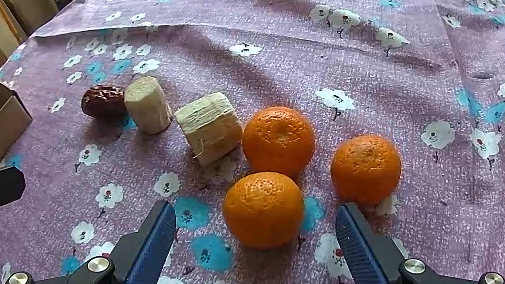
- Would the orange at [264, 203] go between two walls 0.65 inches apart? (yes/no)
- no
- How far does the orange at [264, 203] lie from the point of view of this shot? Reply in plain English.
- From where the picture was taken, the orange at [264, 203] is about 5 inches away.
